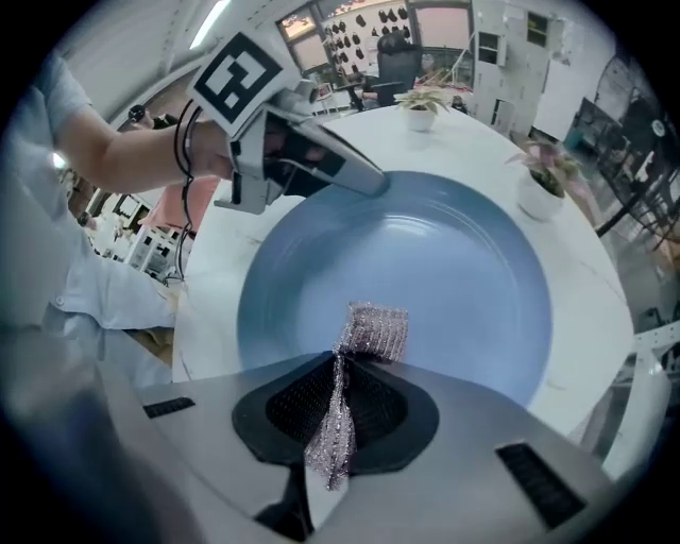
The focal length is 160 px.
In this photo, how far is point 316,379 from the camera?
0.274 ft

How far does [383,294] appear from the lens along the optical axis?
13.7 cm

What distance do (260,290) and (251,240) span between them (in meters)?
0.112

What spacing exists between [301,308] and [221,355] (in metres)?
0.126

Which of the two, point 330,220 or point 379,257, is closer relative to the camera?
point 379,257

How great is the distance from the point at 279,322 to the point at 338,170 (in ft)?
0.488

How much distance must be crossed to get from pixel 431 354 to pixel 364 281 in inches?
3.32

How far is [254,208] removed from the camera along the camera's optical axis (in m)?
0.152

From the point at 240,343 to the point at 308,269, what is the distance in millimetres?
95

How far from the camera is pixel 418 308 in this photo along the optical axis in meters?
0.124

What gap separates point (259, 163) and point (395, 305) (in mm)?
157

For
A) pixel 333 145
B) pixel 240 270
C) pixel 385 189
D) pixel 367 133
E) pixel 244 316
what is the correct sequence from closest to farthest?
1. pixel 333 145
2. pixel 244 316
3. pixel 385 189
4. pixel 240 270
5. pixel 367 133

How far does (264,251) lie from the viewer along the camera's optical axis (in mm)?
154

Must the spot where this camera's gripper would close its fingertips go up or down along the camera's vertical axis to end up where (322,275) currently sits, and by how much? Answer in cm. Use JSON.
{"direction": "up", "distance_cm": 5.1}

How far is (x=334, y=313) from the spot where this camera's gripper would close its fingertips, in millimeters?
40

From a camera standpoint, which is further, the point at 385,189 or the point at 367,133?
the point at 367,133

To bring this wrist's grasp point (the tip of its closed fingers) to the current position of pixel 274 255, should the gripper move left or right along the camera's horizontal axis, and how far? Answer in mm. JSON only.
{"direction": "left", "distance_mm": 60}

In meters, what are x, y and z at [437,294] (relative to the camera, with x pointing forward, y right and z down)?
(0.123, 0.083, 0.018)

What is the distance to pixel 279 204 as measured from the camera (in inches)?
9.21

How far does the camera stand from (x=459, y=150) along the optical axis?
184 millimetres

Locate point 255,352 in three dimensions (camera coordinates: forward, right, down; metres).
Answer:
(0.122, -0.072, 0.068)

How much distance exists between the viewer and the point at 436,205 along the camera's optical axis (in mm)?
139

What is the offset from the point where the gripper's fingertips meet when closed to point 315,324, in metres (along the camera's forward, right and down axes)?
(0.037, -0.015, -0.006)

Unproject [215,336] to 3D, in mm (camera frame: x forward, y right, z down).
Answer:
(172, -162, 82)

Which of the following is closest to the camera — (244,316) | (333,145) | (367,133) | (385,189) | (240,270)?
(333,145)

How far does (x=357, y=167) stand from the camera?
0.124 metres

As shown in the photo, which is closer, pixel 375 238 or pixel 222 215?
pixel 375 238
